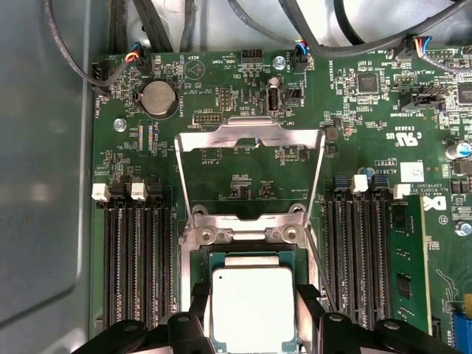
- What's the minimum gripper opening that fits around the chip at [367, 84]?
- 1.2 cm
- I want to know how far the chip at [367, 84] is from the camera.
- 17.0 cm
